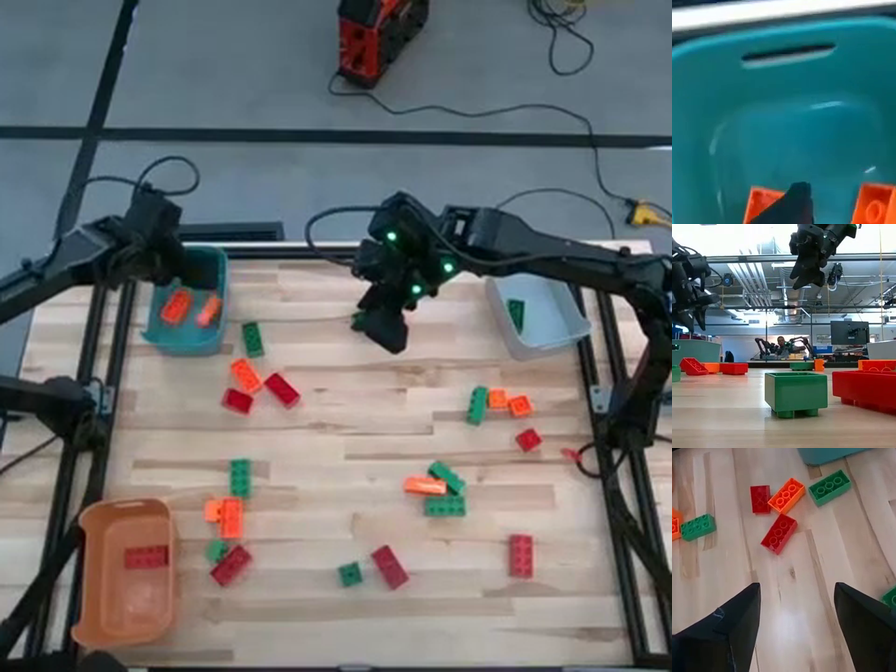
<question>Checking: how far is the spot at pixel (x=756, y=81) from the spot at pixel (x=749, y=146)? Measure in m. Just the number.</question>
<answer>0.048</answer>
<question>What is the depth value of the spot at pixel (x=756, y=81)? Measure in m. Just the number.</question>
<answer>0.193</answer>
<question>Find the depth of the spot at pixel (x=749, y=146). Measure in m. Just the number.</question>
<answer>0.221</answer>
